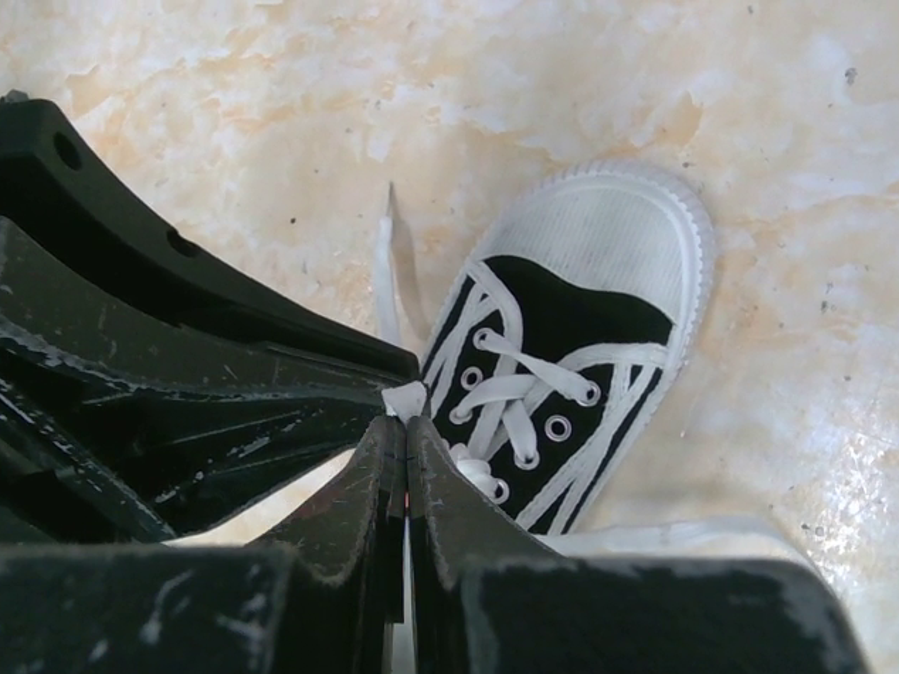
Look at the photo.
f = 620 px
how far ahead of the gripper tips is the sneaker @ x=573, y=308 along its axis
2.7 in
Does reaching the sneaker @ x=573, y=308 mean moving the hand left or right?
Right
